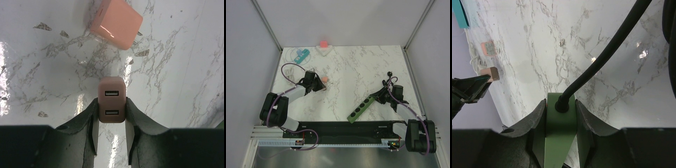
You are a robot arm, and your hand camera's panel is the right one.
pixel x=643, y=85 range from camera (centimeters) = 12
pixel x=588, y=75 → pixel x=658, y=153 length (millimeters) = 76
